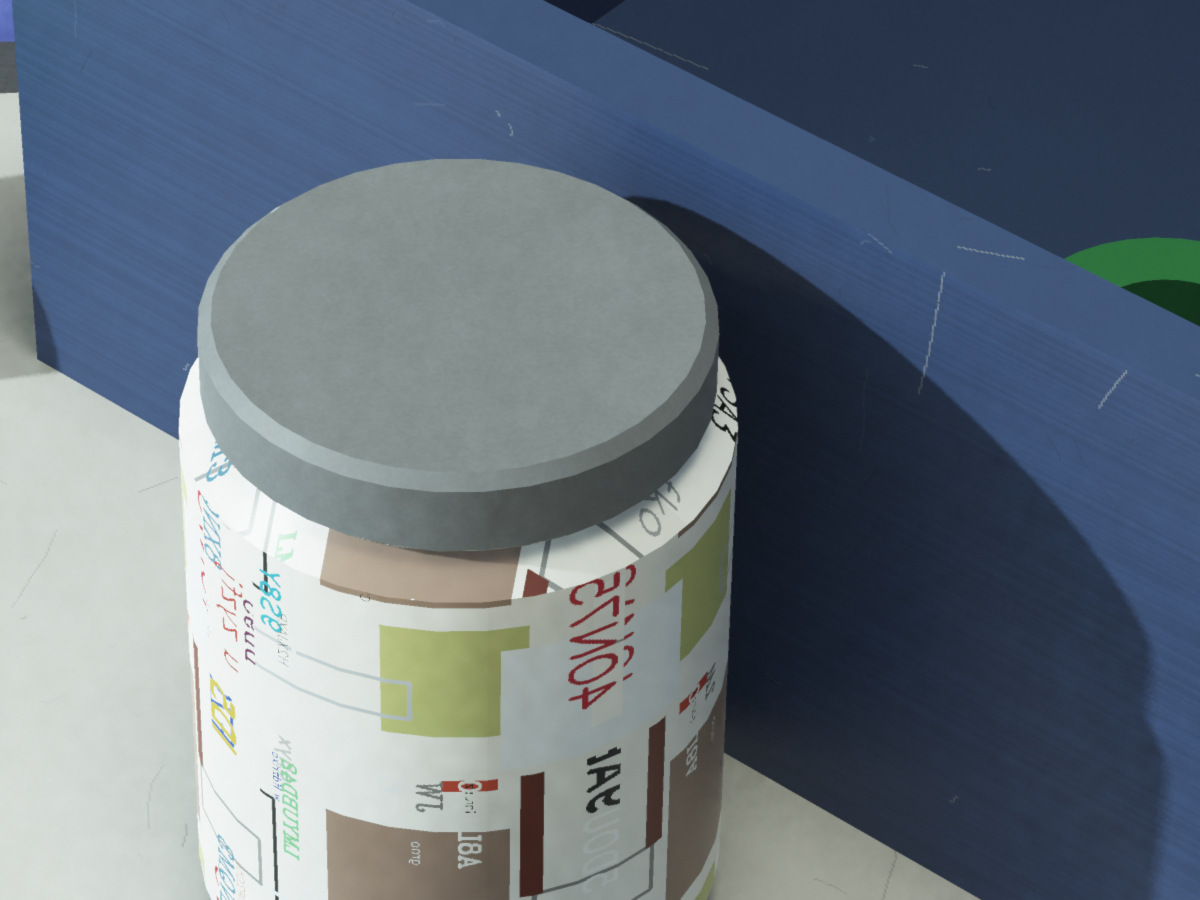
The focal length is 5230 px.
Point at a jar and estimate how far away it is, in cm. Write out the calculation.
Location: (458, 545)
Edges: (184, 529), (733, 529)
Size in the image = 733 - 184 = 549 px
True size ≈ 8.1 cm
Distance from the camera = focal length * true size / size in the image = 5230 * 8.1 / 549 = 77.2 cm
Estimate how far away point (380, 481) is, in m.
0.736
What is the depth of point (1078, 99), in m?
0.989
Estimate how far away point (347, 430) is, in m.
0.741
